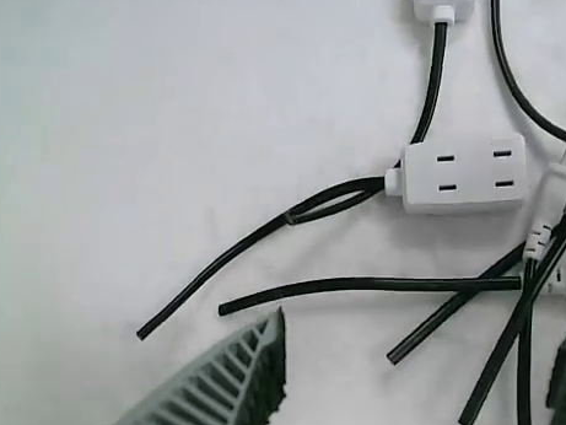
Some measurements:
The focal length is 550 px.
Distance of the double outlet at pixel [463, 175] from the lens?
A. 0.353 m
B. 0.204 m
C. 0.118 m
B
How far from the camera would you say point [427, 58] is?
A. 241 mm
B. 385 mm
A
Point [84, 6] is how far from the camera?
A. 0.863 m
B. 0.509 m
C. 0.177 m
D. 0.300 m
D
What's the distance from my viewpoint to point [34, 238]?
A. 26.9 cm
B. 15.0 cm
A
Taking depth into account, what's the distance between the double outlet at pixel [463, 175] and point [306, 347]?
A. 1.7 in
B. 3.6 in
B
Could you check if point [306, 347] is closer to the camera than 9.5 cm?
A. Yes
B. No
B
